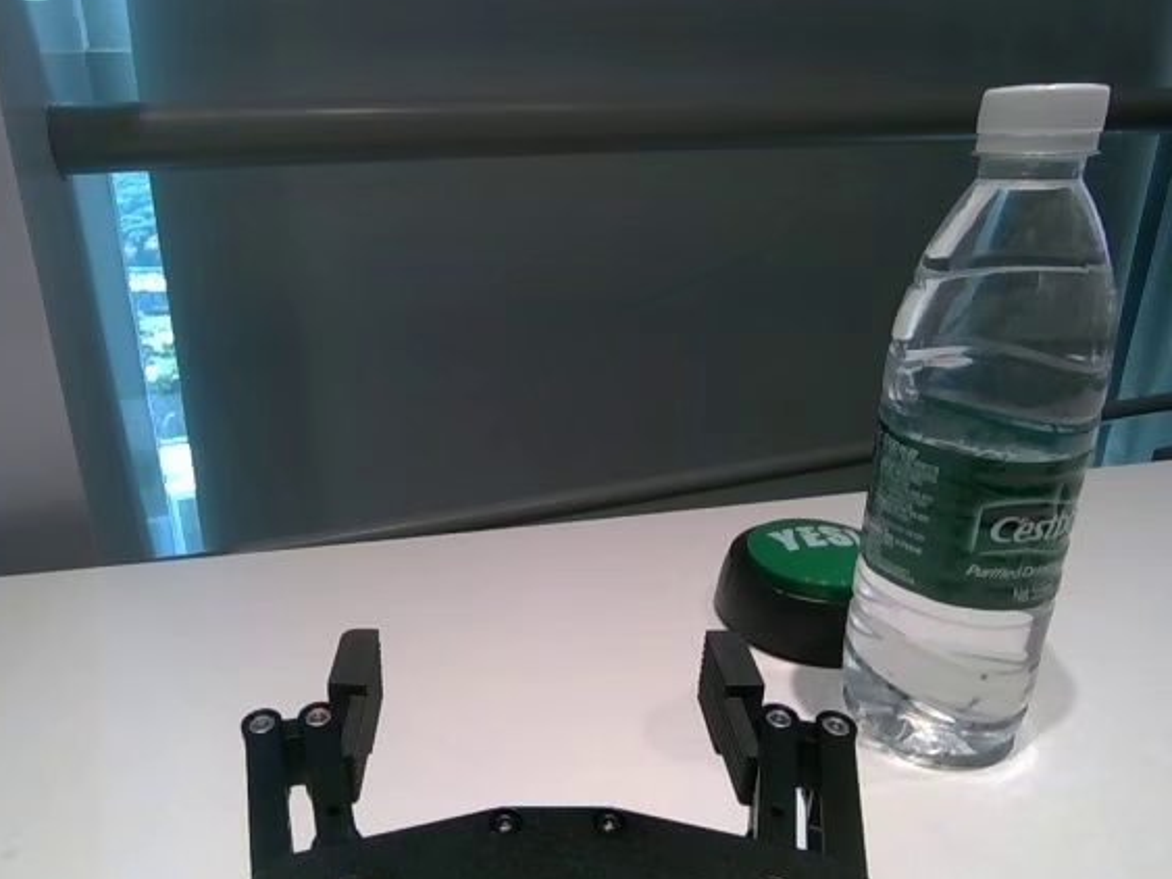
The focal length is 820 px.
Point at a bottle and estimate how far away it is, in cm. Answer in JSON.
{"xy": [998, 361], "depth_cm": 24.0}
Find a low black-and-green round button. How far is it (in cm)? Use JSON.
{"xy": [785, 580], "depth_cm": 34.5}
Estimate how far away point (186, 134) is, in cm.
53.7
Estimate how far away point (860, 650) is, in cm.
29.8
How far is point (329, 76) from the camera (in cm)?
76.7
